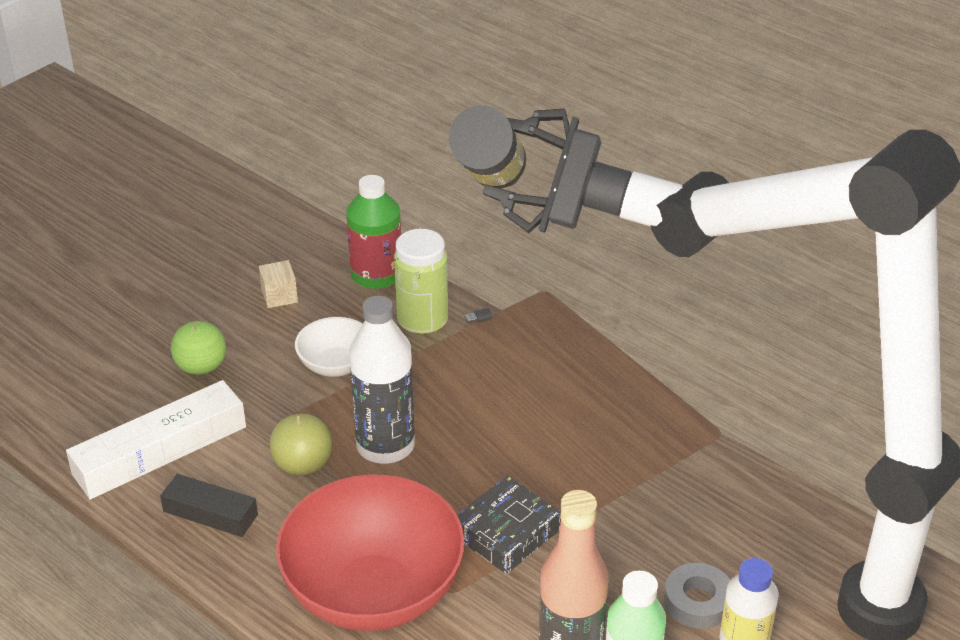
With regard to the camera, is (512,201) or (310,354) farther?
(310,354)

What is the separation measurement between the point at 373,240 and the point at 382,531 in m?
0.410

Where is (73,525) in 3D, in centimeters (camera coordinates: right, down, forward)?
(-72.6, 36.7, 278.2)

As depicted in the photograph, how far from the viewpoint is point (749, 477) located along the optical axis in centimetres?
165.7

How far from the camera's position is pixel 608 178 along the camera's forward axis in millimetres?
1529

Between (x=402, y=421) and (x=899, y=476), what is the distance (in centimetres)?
53.0

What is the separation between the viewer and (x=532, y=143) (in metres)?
3.694

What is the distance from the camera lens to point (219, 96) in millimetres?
3852

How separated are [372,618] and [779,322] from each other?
1923 mm

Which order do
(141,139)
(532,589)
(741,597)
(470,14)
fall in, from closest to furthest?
(741,597)
(532,589)
(141,139)
(470,14)

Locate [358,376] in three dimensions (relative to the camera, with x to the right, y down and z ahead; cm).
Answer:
(-12.5, 5.8, 160.1)

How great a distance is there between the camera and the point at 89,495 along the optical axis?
1.629m

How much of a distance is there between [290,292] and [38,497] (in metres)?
1.182

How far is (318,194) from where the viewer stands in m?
3.540

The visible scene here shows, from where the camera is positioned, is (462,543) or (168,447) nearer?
(462,543)

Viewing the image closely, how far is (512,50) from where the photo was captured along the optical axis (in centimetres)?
401.6

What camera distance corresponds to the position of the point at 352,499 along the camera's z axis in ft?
5.175
